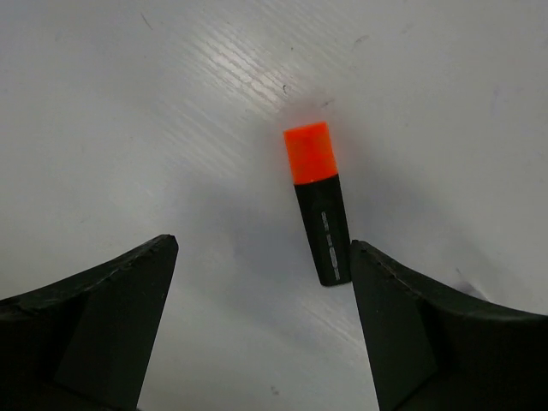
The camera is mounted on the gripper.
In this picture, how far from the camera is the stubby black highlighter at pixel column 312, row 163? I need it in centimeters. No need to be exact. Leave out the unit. 20
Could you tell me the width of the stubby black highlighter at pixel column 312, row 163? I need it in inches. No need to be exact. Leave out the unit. 1
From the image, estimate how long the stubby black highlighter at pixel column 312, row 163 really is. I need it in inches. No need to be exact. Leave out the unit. 4
